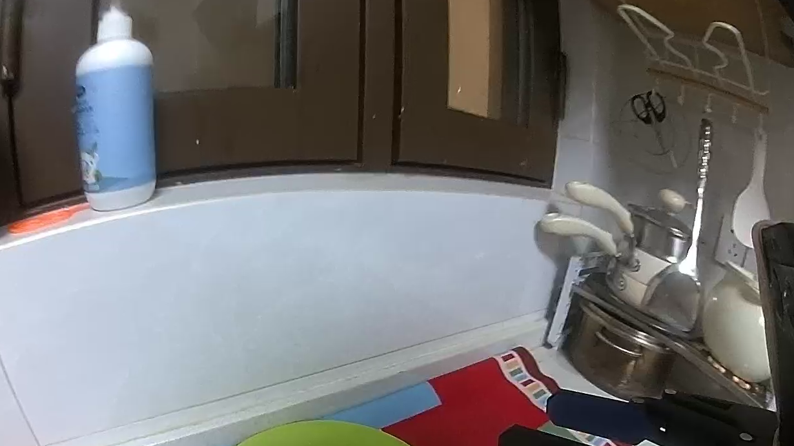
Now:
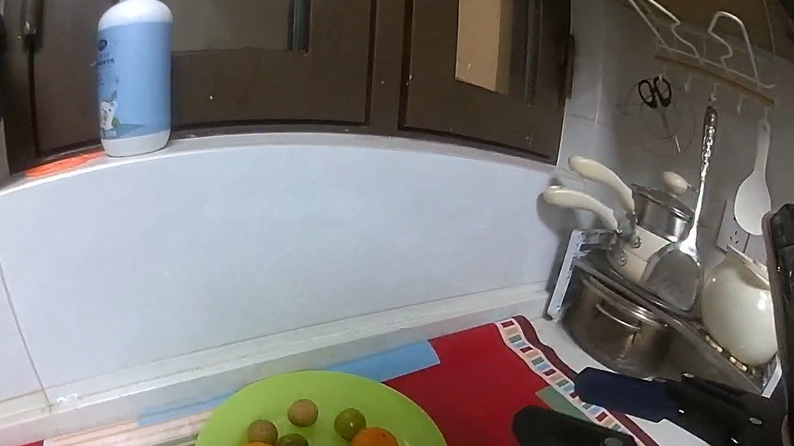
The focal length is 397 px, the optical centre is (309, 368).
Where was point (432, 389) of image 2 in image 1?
[433, 432]
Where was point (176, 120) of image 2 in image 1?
[162, 167]
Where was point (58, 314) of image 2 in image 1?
[50, 374]
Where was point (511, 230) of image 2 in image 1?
[509, 261]
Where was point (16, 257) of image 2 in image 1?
[4, 317]
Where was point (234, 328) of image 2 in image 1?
[230, 381]
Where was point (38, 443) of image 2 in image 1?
out of view
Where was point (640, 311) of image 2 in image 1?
[641, 336]
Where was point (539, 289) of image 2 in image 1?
[539, 318]
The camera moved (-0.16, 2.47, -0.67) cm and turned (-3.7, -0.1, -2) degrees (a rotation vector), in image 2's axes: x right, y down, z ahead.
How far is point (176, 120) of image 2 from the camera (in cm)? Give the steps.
Same point in image 1: (162, 167)
Lens distortion: too large to triangulate
Estimated depth ≈ 29.2 cm
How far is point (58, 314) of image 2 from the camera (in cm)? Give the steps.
Same point in image 1: (50, 374)
Lens distortion: too large to triangulate
Estimated depth ≈ 28.1 cm
